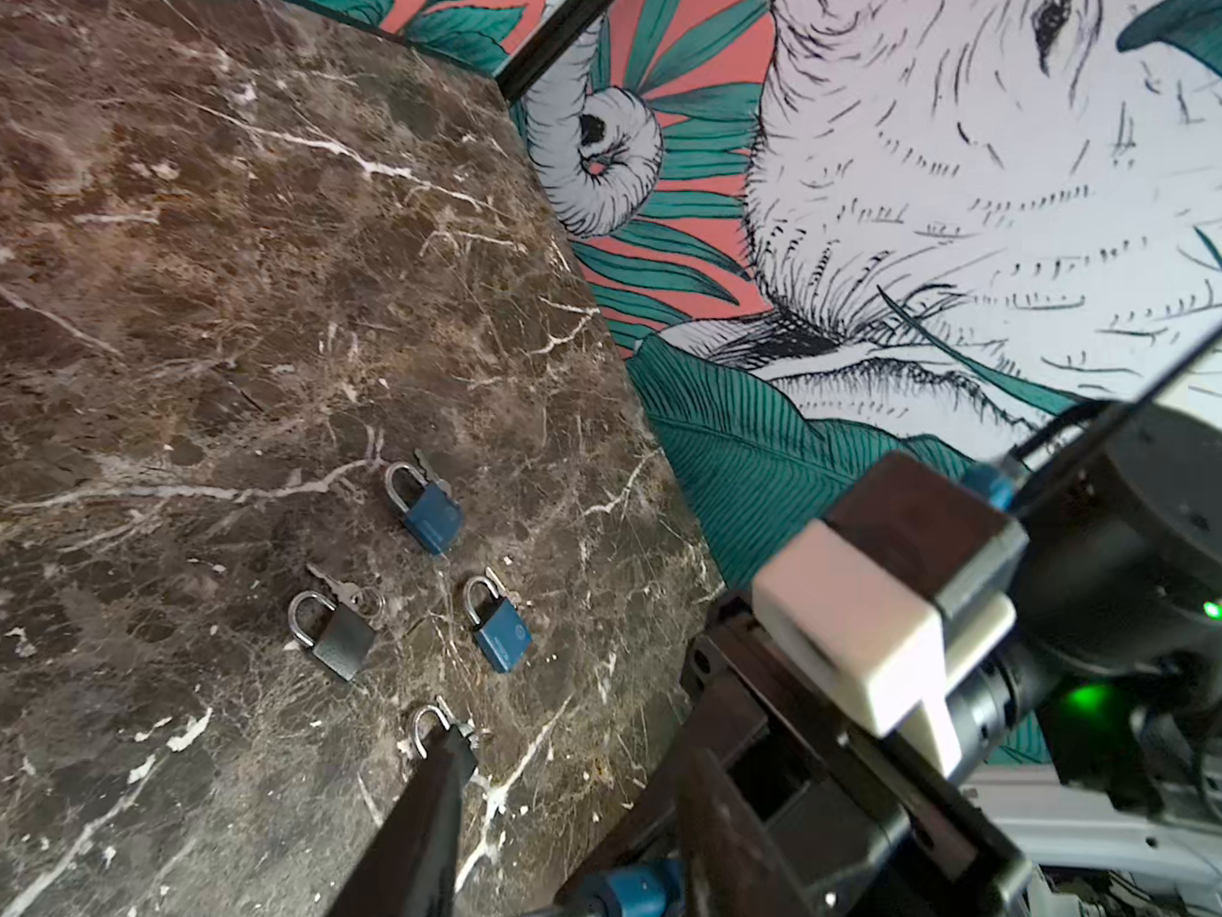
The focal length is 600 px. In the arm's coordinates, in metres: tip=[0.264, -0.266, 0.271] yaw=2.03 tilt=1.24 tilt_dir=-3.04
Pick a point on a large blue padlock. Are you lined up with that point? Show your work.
Large blue padlock: pixel (432, 514)
Where the gripper would land if lowered vertically: (87, 856)
Error right in the image ~ 0.126 m
Error up in the image ~ 0.185 m
Image right, in the arm's axes = (cos(yaw), sin(yaw)) = (cos(2.03), sin(2.03)) = (-0.443, 0.896)
Image up, in the arm's axes = (-sin(yaw), cos(yaw)) = (-0.896, -0.443)
Move = error right * image right + error up * image up = 0.126 * (-0.443, 0.896) + 0.185 * (-0.896, -0.443) = (-0.222, 0.031) m
Target = tip + move = (0.264, -0.266) + (-0.222, 0.031) = (0.042, -0.235) m
Length of the move = sqrt((-0.222)**2 + 0.031**2) = 0.224 m
Lined up (within 0.02 m)? 0.224 >= 0.02, so no
